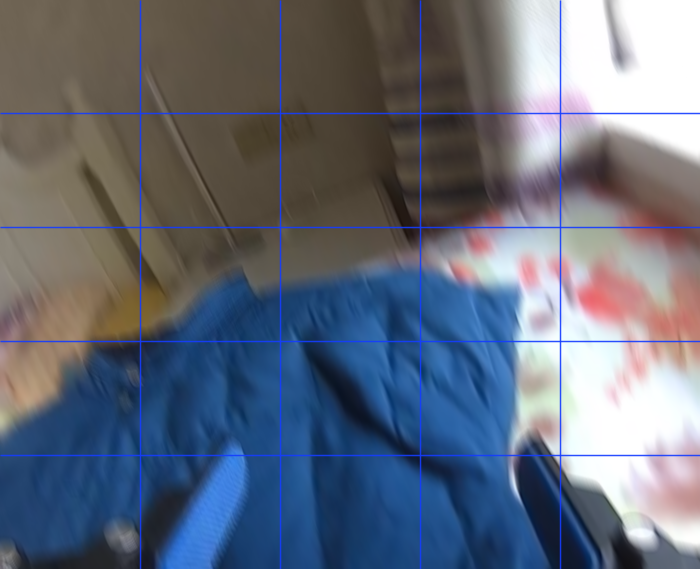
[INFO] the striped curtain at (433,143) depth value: 698mm.
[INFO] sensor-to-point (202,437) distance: 226mm.
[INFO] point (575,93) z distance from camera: 299mm.
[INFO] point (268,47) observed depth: 902mm.
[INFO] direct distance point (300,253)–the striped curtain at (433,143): 330mm.
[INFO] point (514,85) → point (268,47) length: 783mm.
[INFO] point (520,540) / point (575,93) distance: 321mm.
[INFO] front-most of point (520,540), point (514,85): Point (520,540).
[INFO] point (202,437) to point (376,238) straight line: 602mm.
